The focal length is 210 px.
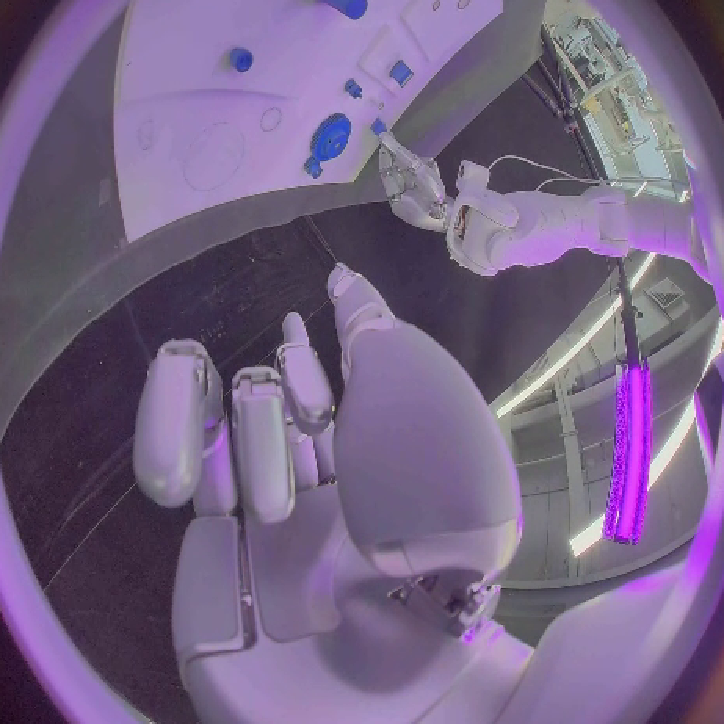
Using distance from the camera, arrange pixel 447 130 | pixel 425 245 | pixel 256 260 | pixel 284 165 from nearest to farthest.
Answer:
1. pixel 284 165
2. pixel 447 130
3. pixel 256 260
4. pixel 425 245

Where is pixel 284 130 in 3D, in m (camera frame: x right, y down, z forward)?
(-0.082, -0.201, 0.166)

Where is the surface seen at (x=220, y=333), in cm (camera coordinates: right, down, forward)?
(-47.9, -7.7, 61.6)

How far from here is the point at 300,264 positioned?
0.855 meters

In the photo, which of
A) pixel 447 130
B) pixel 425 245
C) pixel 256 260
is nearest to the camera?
pixel 447 130

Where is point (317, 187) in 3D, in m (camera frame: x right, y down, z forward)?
(-0.075, -0.241, 0.312)

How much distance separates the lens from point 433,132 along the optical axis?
395mm

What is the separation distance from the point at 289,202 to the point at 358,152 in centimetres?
14.2

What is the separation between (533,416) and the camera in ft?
7.778

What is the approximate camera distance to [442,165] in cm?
60.1

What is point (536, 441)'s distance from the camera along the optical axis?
2.323 metres

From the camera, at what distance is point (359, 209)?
887mm

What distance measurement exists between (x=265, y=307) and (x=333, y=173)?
0.525m

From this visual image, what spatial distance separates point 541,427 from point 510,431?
52.2 centimetres

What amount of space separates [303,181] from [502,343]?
1.128m

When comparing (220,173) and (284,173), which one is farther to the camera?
(284,173)

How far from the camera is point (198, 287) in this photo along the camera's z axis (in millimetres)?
586

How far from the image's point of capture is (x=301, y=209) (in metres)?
0.335

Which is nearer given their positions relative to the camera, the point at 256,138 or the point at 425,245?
the point at 256,138

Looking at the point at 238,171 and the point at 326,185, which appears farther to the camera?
the point at 326,185

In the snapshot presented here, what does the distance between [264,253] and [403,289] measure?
649mm

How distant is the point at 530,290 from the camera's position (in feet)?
2.866

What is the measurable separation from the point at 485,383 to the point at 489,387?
0.147 feet
